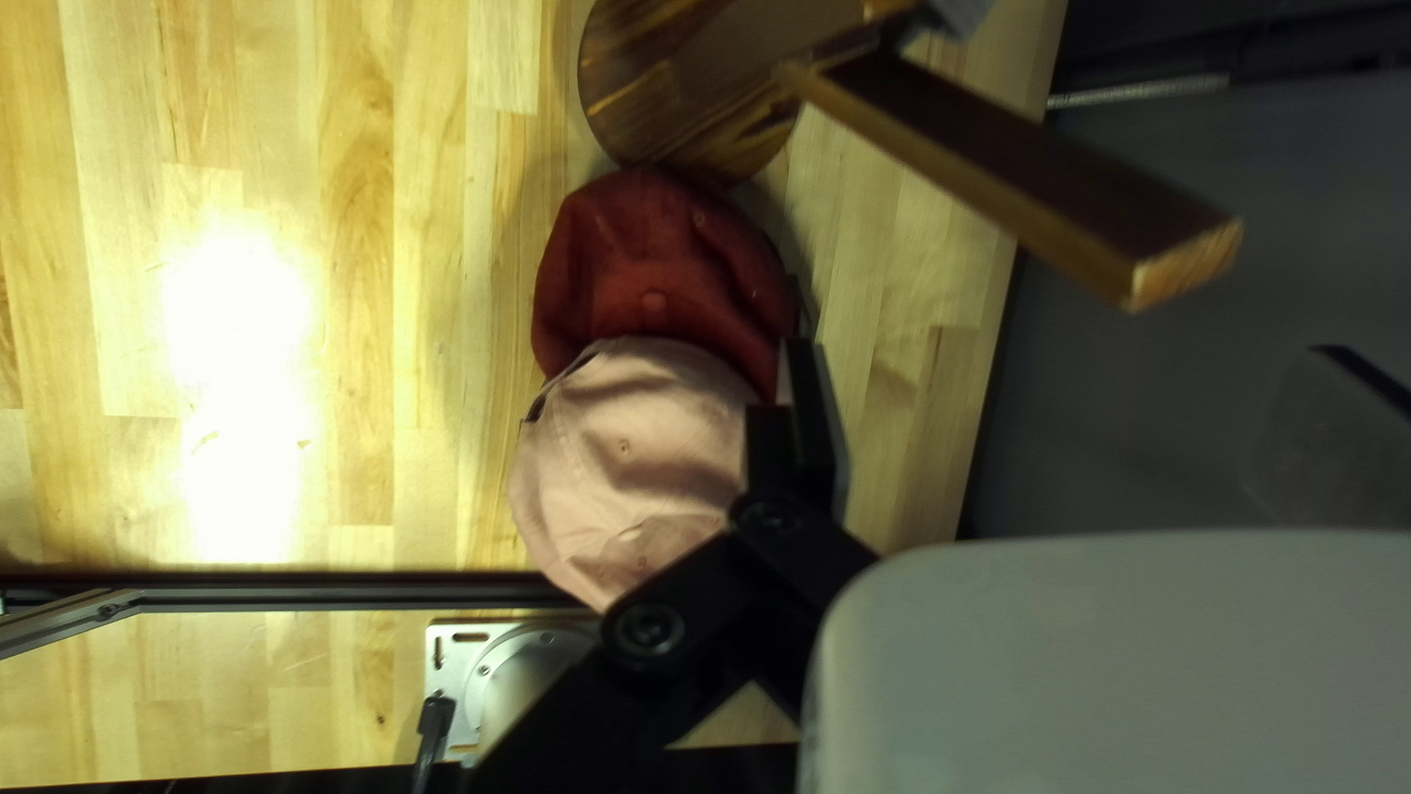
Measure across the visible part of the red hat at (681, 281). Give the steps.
True span ≈ 16.3 cm
Opposite edges: (540, 267), (790, 293)
Apparent span = √((790 − 540)² + (293 − 267)²) = 251 px
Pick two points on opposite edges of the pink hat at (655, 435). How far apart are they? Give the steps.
True span ≈ 17.6 cm
Opposite edges: (529, 551), (731, 367)
Apparent span = √((731 − 529)² + (551 − 367)²) = 273 px
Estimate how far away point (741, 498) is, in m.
0.106
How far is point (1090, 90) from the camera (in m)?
0.539
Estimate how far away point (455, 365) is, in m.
0.572
